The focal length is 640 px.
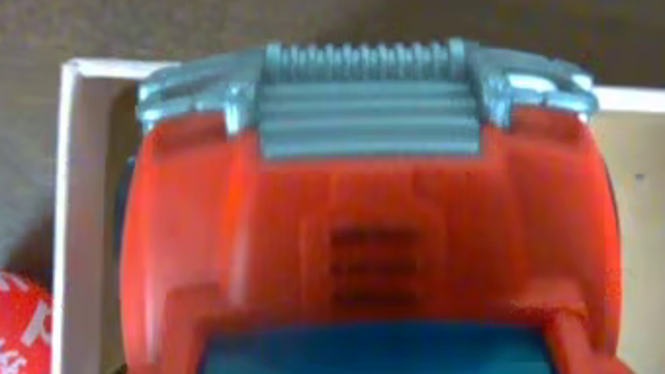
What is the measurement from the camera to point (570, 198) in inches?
2.91

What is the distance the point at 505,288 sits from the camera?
72 millimetres

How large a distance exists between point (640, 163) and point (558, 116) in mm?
118

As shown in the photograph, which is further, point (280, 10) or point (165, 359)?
point (280, 10)

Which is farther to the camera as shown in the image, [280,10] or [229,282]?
[280,10]

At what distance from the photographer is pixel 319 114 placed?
0.08m

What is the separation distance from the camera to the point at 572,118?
8.1 centimetres

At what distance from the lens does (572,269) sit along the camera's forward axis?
0.07m

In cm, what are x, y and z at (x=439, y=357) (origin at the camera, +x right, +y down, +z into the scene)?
(1.1, 1.8, 6.9)

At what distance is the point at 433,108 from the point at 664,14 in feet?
0.44

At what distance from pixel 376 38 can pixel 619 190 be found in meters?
0.08

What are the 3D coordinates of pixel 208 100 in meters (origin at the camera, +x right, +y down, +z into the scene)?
(-0.015, -0.011, 0.079)

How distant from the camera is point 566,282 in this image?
0.07m

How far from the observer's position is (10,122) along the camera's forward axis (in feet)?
0.69

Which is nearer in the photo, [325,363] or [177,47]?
[325,363]

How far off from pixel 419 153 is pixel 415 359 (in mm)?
22

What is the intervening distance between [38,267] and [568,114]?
0.19m

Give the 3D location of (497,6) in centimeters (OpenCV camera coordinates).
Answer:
(4.9, -5.3, 18.3)

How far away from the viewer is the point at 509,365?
68 mm

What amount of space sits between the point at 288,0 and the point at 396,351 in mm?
146

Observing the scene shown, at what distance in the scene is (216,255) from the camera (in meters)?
0.07
